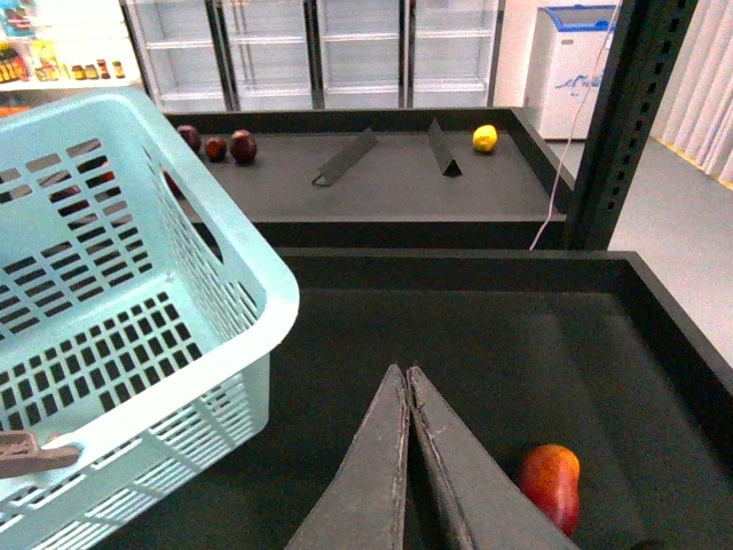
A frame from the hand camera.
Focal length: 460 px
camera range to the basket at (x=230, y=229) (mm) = 256
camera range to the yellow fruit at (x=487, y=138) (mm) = 1275
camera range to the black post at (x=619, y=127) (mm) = 662
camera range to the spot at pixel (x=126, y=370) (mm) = 409
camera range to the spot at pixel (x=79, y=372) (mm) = 402
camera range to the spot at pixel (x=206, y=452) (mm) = 309
